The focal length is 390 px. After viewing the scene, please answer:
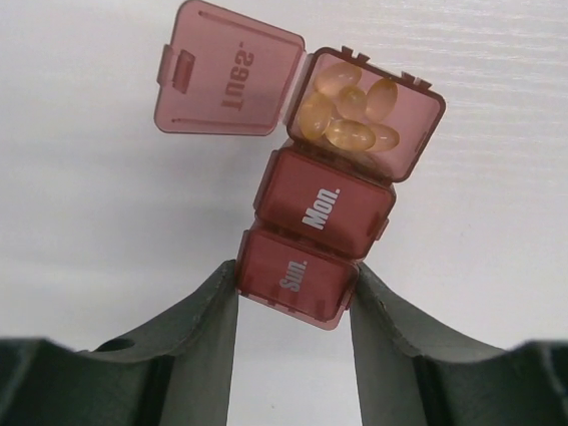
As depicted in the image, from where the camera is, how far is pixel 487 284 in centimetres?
18.4

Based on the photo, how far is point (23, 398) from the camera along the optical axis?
0.134ft

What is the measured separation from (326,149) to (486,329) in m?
0.143

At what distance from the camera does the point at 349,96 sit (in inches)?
4.19

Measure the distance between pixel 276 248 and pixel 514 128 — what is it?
11.0 cm

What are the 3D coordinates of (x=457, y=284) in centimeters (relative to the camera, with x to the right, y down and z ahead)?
(8.5, 3.5, 18.7)

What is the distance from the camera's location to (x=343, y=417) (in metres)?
0.236

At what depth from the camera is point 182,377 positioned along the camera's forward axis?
7.8 centimetres

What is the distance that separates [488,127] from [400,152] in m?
0.072

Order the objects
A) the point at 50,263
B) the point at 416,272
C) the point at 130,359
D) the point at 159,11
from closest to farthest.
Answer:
1. the point at 130,359
2. the point at 159,11
3. the point at 416,272
4. the point at 50,263

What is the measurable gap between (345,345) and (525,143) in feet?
0.441

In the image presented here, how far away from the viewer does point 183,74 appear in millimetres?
93

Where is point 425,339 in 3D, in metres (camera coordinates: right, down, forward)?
(0.028, 0.025, 0.075)

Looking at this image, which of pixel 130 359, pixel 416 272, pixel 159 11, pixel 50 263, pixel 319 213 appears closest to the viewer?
pixel 130 359

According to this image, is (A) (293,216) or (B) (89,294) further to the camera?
(B) (89,294)

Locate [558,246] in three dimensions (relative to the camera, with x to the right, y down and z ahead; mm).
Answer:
(125, 15, 171)

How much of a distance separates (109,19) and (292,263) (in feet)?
0.427

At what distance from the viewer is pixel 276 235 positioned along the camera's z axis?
0.413ft

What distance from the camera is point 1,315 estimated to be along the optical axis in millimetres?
253

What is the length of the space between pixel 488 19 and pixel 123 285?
21.8cm

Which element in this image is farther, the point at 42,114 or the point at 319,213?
the point at 42,114

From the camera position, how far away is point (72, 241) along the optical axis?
218 millimetres

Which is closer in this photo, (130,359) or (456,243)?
(130,359)
